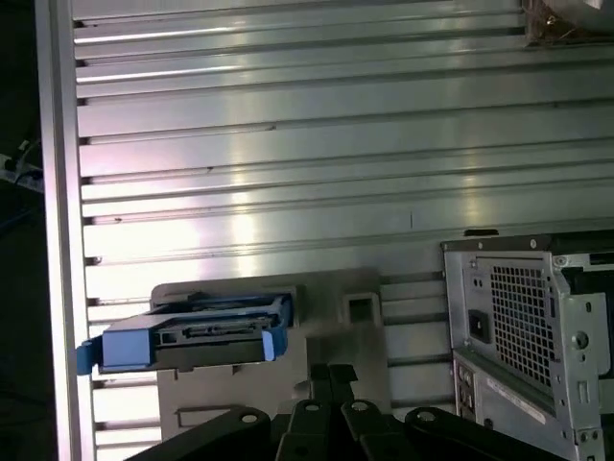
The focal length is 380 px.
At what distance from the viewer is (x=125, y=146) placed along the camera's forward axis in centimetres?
37.8

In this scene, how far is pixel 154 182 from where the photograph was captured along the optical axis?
1.234ft

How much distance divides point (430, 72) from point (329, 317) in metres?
0.262

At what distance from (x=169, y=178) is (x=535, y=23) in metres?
0.393

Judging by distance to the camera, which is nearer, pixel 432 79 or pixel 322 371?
pixel 322 371

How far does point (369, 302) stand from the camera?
335mm

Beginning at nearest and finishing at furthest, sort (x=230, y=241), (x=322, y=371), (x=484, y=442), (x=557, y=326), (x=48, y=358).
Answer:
(x=484, y=442) → (x=322, y=371) → (x=557, y=326) → (x=230, y=241) → (x=48, y=358)

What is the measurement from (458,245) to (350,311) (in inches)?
4.36

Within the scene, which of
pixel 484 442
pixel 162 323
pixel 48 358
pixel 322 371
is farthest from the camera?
pixel 48 358

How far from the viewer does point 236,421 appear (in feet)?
0.345

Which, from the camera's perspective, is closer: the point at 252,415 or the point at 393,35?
the point at 252,415

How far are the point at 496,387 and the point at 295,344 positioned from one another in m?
0.171

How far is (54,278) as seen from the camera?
0.370 m

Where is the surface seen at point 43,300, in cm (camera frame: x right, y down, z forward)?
(-83.1, 20.8, 120.0)

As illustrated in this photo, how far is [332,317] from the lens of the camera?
0.362m

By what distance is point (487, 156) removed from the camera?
1.231 ft

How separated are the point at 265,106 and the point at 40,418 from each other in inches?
52.69

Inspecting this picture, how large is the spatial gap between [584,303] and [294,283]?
229 mm

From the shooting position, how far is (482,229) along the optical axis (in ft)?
1.221

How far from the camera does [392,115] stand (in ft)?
1.238

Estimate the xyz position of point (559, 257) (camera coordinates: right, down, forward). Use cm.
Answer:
(13.7, 1.2, 20.2)

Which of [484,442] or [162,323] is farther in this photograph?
[162,323]

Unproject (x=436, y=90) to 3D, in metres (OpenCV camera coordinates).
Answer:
(0.131, -0.144, 0.378)
